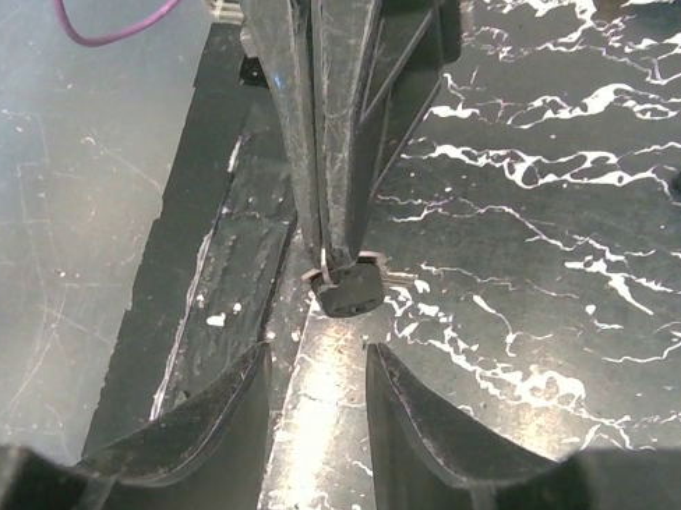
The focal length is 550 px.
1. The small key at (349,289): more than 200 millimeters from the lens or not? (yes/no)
No
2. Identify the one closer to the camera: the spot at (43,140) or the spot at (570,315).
The spot at (570,315)
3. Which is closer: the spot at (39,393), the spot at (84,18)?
The spot at (39,393)
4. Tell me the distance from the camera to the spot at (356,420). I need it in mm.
396 millimeters
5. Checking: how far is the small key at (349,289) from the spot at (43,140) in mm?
471 millimeters
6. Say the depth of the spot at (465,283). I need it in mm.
405 millimeters
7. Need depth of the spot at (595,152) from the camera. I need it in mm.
410 millimeters
